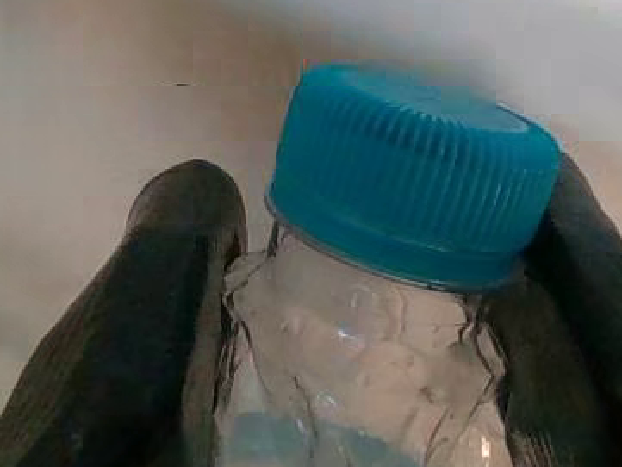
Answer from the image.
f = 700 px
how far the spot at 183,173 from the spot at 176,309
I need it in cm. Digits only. 3.1
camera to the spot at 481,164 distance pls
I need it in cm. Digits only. 6.4
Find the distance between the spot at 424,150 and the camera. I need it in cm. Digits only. 6.5
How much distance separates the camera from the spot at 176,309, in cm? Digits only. 6.8
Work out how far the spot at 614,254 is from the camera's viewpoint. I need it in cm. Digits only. 7.4
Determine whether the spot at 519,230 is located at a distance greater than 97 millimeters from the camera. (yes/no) no
